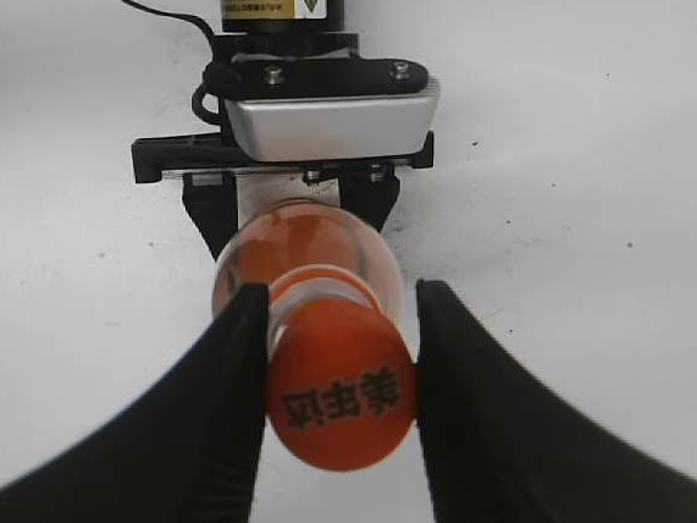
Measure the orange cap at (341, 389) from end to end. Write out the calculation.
Real span ≈ 2.8 cm
Edge pixels: (341, 301), (341, 469)
Span in the image = 469 − 301 = 168 px
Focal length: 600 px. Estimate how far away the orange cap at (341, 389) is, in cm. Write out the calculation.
Depth = focal length × real span / span in the image = 600 × 2.8 / 168 = 10.0 cm
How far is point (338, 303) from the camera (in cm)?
11.2
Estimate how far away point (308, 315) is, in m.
0.108
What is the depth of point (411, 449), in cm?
35.7
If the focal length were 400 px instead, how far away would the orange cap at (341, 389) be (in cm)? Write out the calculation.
Depth = focal length × real span / span in the image = 400 × 2.8 / 168 = 6.7 cm
